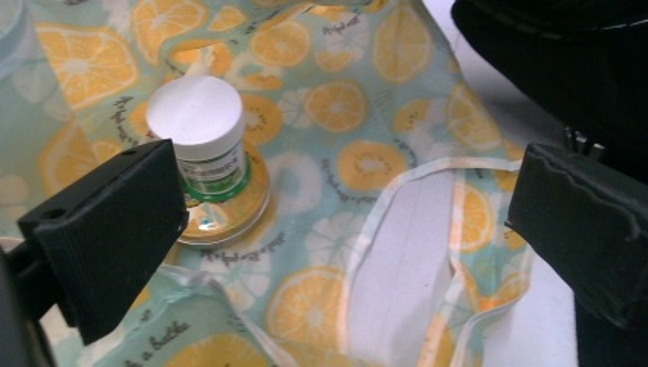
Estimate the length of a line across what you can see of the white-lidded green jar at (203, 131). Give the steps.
Actual size ~ 6.4 cm
Edge pixels: (178, 80), (235, 193)
Apparent size = sqrt((235 - 178)**2 + (193 - 80)**2) = 127 px
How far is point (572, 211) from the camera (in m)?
0.07
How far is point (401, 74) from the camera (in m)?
0.23
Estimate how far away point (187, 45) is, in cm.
20.6
